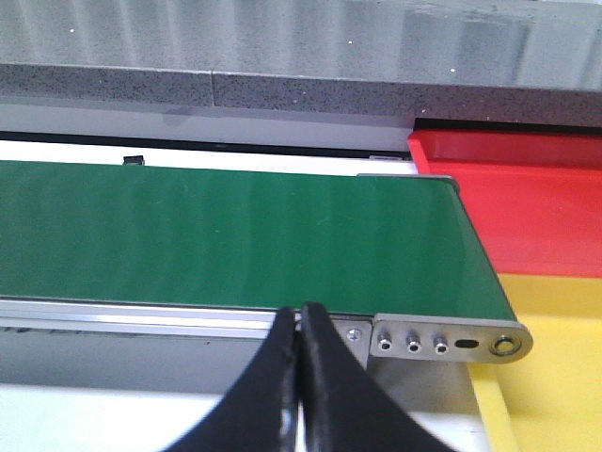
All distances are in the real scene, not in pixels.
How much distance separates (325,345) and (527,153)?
0.507 metres

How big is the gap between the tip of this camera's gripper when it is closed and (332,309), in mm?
129

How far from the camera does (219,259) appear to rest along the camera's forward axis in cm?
27.6

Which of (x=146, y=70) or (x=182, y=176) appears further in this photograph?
(x=146, y=70)

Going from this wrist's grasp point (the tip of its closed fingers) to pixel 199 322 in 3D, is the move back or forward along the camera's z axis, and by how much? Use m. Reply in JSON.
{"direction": "forward", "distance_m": 0.130}

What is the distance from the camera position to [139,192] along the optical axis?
13.22 inches

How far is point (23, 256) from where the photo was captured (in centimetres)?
27.4

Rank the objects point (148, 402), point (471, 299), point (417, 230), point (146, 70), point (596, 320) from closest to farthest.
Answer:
point (471, 299), point (148, 402), point (417, 230), point (596, 320), point (146, 70)

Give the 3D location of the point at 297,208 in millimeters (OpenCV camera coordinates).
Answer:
(0, -5, 324)

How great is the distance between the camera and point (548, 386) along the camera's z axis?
0.939ft

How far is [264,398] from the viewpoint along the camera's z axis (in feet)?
0.243

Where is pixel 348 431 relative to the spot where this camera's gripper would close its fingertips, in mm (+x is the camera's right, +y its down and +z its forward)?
(4, -2, -52)

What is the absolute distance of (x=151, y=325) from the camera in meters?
0.248

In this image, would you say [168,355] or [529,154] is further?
[529,154]

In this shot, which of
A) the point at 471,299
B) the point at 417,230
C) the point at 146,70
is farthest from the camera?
the point at 146,70

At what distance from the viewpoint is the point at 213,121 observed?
1.789 ft

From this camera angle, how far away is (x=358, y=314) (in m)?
0.241

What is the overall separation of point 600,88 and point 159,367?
490mm

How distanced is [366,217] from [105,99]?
0.356 metres

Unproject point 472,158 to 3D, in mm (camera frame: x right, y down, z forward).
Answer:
(199, -64, 531)

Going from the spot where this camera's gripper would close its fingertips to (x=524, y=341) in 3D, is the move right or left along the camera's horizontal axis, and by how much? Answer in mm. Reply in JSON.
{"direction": "right", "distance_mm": 112}

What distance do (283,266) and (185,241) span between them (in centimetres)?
6.6

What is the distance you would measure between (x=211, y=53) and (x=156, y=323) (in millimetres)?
392

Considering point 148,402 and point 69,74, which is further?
point 69,74

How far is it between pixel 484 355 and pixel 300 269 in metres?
0.108

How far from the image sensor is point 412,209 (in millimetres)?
326

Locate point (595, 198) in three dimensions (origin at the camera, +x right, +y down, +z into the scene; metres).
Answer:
(0.302, -0.017, 0.474)
